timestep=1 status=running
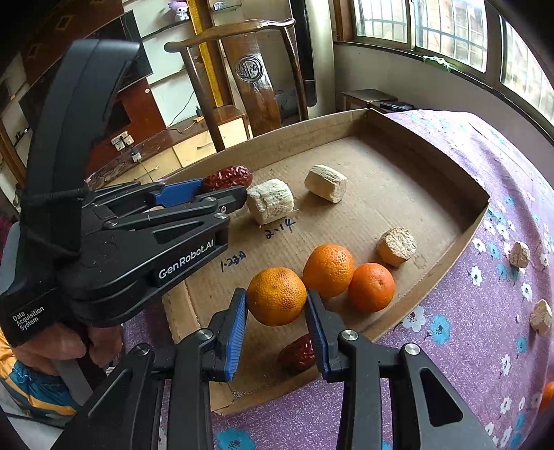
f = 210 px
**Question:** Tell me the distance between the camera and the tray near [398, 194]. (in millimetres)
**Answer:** Roughly 187 mm.

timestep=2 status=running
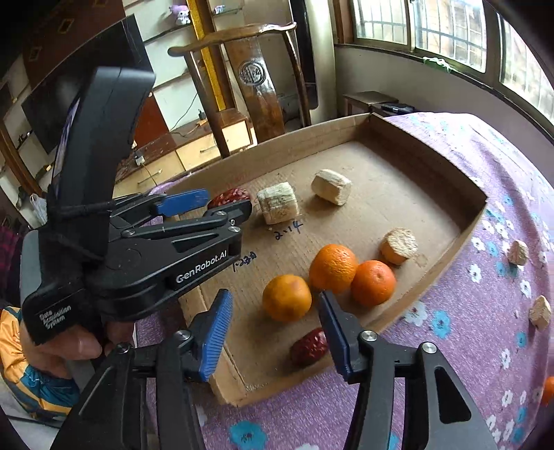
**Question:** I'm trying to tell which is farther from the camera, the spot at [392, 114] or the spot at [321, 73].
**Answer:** The spot at [321, 73] is the more distant one.

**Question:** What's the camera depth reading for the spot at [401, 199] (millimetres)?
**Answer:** 194 mm or so.

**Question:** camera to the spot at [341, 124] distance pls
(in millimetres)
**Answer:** Maybe 242 mm.

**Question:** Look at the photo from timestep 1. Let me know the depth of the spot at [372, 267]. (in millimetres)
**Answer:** I'd say 126 mm.

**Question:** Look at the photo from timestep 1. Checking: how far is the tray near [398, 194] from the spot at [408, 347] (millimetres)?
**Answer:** It's about 170 mm.

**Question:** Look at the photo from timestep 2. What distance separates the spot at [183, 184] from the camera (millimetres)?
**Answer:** About 202 mm.

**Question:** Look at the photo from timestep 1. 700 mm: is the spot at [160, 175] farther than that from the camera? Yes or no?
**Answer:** yes

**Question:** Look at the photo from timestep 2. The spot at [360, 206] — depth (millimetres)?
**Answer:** 194 mm from the camera.

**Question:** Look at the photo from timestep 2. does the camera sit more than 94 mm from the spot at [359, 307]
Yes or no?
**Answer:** yes

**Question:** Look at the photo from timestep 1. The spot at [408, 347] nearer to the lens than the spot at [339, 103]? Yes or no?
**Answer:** yes

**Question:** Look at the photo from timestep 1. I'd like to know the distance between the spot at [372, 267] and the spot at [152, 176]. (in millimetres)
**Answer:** Estimated: 1701 mm.

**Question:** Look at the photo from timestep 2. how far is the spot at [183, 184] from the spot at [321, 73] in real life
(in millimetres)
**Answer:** Around 1780 mm.

